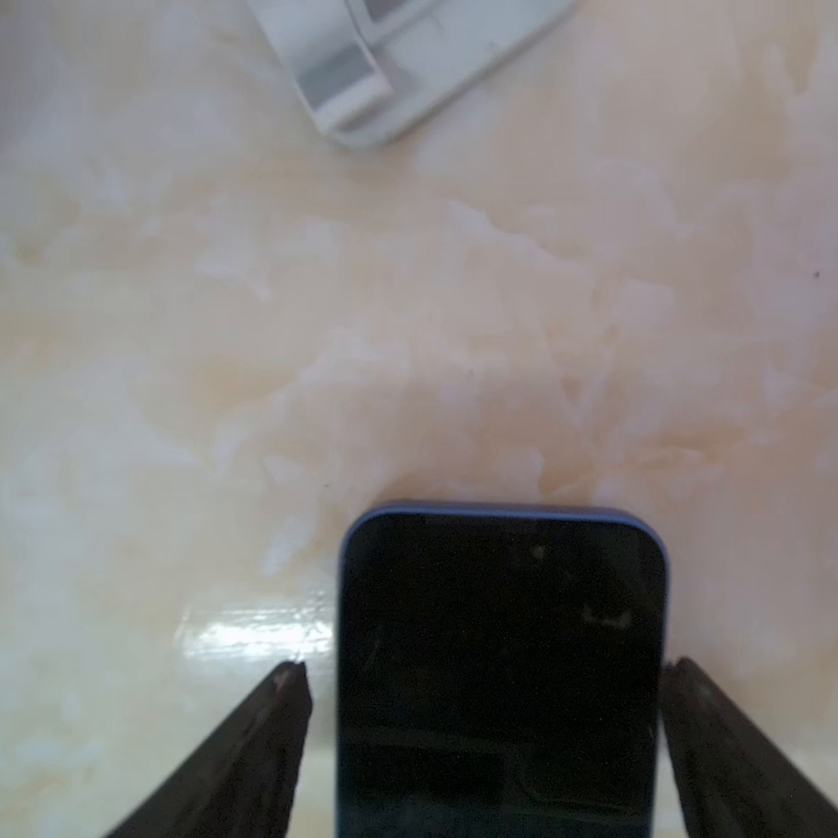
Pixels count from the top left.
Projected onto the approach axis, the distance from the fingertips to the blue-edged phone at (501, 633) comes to 0.9 cm.
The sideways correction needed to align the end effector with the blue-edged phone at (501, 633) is 0.4 cm to the right.
